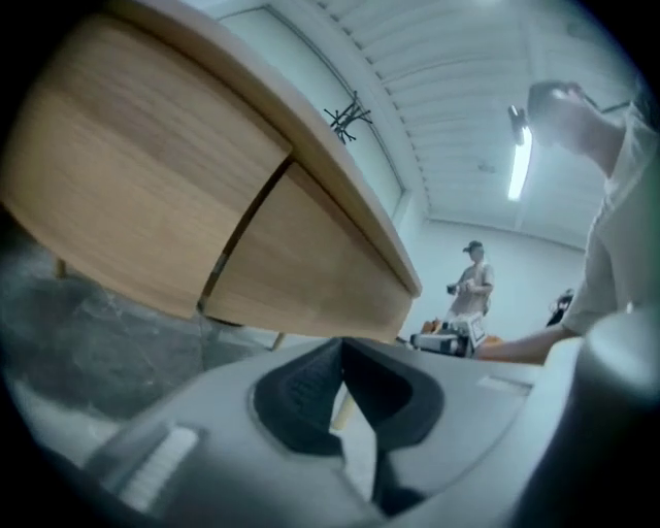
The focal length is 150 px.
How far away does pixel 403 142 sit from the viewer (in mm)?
1901

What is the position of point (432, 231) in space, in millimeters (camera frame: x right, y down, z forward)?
(2093, -634, 3035)

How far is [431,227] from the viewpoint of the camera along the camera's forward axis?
307.6cm

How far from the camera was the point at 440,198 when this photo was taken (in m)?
2.67

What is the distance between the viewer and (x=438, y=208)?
2.94 meters

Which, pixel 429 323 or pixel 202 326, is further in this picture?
pixel 429 323

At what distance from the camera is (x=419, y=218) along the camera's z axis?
9.635 ft

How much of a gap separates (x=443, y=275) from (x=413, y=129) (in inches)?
100.27

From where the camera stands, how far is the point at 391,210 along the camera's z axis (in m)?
2.46

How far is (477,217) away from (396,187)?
71.98 inches

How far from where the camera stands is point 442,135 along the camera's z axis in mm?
1578

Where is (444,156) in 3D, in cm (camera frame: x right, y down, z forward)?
(169.2, -162.8, 185.3)

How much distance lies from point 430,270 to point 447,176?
1.76 meters

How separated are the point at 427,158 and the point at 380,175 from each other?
97.1 centimetres

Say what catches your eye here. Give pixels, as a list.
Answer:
- coffee table (154, 174)
- far-off person (471, 285)

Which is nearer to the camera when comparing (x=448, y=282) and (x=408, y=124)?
(x=408, y=124)

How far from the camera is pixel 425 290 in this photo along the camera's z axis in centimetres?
269.1

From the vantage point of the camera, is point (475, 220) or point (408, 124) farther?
point (475, 220)
